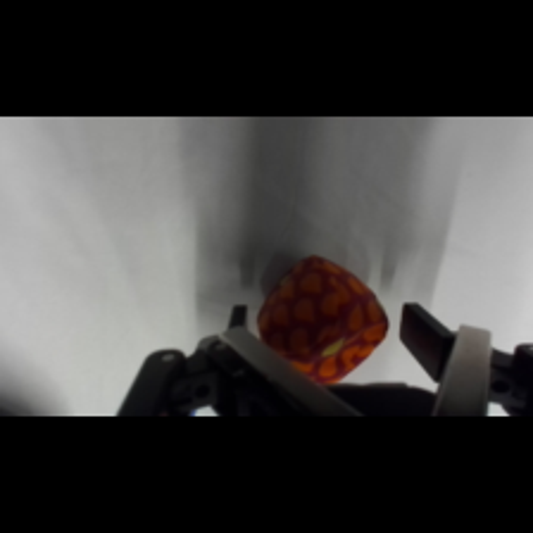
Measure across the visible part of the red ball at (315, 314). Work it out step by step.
True size ≈ 5.8 cm
Endpoints: (279, 285), (368, 356)
Size in the image = √((368 - 279)² + (356 - 285)²) = 114 px
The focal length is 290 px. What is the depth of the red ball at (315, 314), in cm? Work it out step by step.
Depth = focal length · true size / size in the image = 290 · 5.8 / 114 = 14.8 cm
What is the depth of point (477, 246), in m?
0.18
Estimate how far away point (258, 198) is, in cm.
16.6
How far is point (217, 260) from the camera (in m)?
0.17
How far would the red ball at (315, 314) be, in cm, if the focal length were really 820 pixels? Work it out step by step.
Depth = focal length · true size / size in the image = 820 · 5.8 / 114 = 41.7 cm
